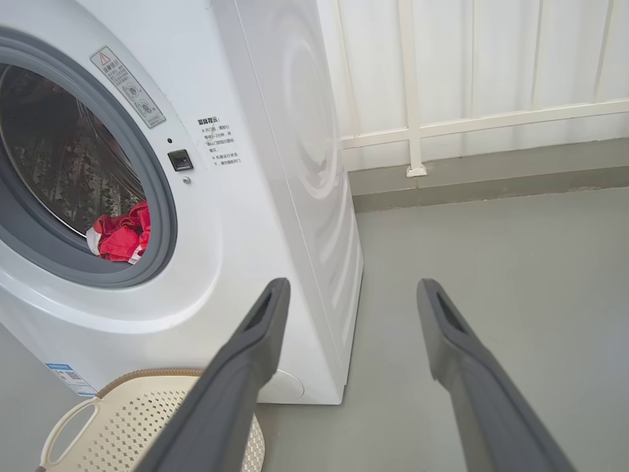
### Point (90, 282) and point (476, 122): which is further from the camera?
point (476, 122)

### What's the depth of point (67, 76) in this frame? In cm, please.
35.3

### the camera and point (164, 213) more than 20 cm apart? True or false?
True.

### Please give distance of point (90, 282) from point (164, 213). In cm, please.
21.8

